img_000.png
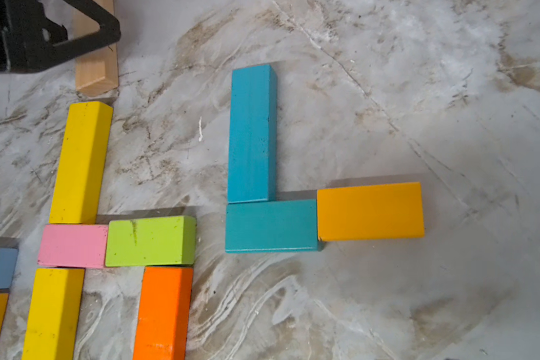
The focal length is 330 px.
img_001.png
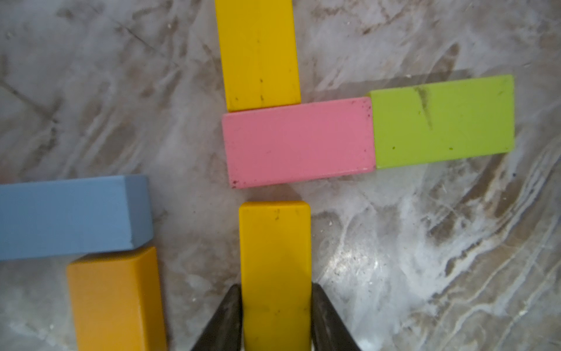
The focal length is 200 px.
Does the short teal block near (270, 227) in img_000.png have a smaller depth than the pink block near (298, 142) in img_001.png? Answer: Nope.
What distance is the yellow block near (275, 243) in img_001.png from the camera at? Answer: 8.0 cm.
